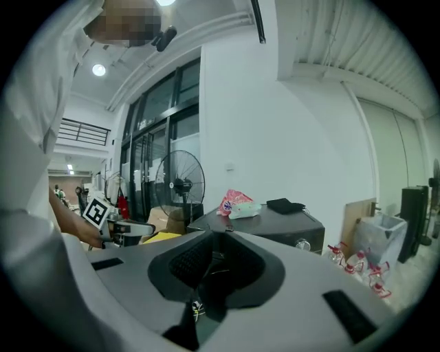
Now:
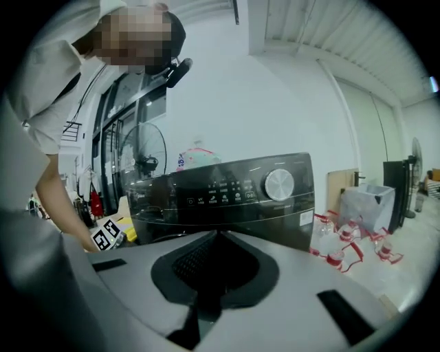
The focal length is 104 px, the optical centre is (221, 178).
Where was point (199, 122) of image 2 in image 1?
[231, 151]
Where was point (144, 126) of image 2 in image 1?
[175, 143]
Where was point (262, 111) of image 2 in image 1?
[291, 143]
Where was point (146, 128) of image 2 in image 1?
[177, 145]
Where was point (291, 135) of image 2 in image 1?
[316, 167]
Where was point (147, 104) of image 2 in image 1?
[178, 122]
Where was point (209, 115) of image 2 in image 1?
[241, 144]
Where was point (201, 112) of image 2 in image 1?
[234, 141]
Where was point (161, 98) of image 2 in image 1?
[192, 117]
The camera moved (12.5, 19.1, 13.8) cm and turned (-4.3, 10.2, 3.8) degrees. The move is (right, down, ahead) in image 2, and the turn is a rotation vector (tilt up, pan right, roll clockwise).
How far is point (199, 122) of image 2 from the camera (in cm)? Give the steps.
In image 1: (231, 151)
Lens distortion: too large to triangulate
Depth ≈ 102.7 cm
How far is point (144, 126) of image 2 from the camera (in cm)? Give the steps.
In image 1: (175, 143)
Lens distortion: too large to triangulate
Depth ≈ 155.7 cm
